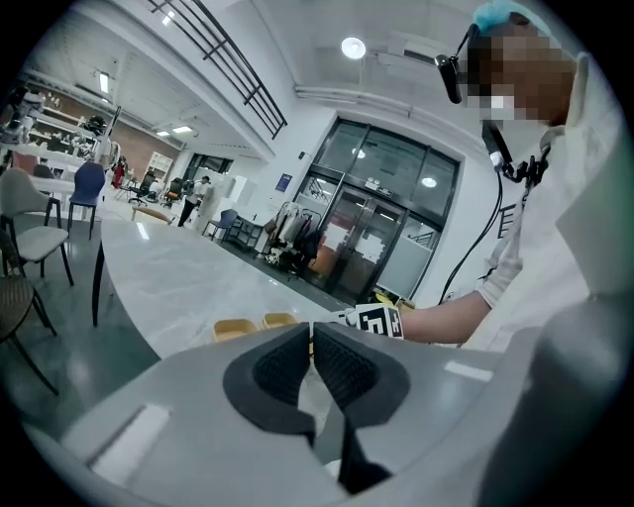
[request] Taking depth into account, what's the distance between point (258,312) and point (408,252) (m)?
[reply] 3.367 m
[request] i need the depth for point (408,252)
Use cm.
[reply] 298.8 cm
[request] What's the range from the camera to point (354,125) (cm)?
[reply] 338.5 cm
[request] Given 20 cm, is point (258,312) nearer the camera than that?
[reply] no
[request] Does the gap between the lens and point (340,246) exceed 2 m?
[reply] yes
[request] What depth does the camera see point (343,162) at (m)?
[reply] 3.400 m
